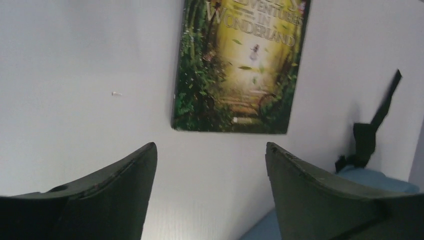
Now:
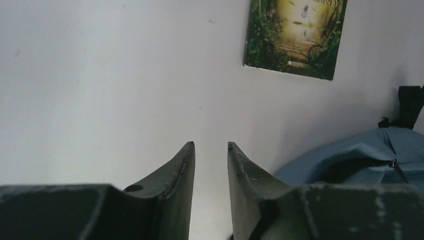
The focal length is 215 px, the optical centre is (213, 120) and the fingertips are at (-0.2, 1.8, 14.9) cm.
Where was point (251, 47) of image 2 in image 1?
[182, 105]
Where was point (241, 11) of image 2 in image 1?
[167, 56]
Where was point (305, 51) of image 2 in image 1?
[254, 103]
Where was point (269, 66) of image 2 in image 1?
[208, 128]
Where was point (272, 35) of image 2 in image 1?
[210, 86]
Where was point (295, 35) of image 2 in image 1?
[242, 83]
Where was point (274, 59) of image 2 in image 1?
[214, 117]
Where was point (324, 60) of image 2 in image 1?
[277, 112]
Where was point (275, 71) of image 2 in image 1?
[216, 132]
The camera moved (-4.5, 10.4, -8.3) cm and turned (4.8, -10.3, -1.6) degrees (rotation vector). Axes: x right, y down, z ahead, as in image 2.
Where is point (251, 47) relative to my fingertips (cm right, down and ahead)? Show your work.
Same point in image 1: (182, 105)
Lens distortion: small
With the camera's turn undone = (182, 105) rotated by (-4.8, 10.3, 1.6) degrees = (221, 123)
Parallax in y = 123 - 47 = 76 px
Pixels from centre = 123 - 120 = 3 px
Depth = (focal length * move down - pixels from centre * move ahead) / parallax = (215 * 10.4 - 3 * (-8.3)) / 76 = (2236 - (-24.9)) / 76 = 2260.9 / 76 = 29.7 cm
Right of the camera: about 5.4 cm
Down from the camera: about -10.2 cm
Offset = (right, down, depth) - fingertips = (5.4, -10.2, 29.7) - (-0.2, 1.8, 14.9) = (5.6, -12.0, 14.8) cm
Would the fingertips close on that exact spot? no
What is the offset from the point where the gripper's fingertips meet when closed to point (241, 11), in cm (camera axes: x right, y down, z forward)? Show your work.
Same point in image 1: (167, 56)
Lens distortion: small
With the camera's turn undone = (167, 56) rotated by (-4.8, 10.3, 1.6) degrees = (208, 76)
Parallax in y = 76 - 11 = 65 px
Pixels from centre = 76 - 120 = -44 px
Depth = (focal length * move down - pixels from centre * move ahead) / parallax = (215 * 10.4 - (-44) * (-8.3)) / 65 = (2236 - 365.2) / 65 = 1870.8 / 65 = 28.8 cm
Right of the camera: about 3.9 cm
Down from the camera: about -14.7 cm
Offset = (right, down, depth) - fingertips = (3.9, -14.7, 28.8) - (-0.2, 1.8, 14.9) = (4.1, -16.5, 13.9) cm
Would the fingertips close on that exact spot? no
